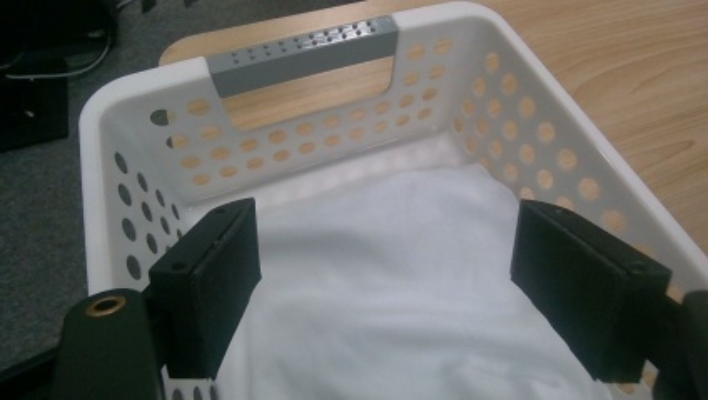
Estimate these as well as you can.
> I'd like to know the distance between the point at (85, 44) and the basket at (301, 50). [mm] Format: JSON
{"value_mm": 1328}
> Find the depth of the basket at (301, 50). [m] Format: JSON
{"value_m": 0.144}
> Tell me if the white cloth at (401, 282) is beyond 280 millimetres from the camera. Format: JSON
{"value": false}
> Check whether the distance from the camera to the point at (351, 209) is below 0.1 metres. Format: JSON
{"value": false}
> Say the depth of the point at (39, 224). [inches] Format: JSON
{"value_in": 34.0}
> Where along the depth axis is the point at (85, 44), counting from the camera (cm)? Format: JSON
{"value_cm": 111.0}
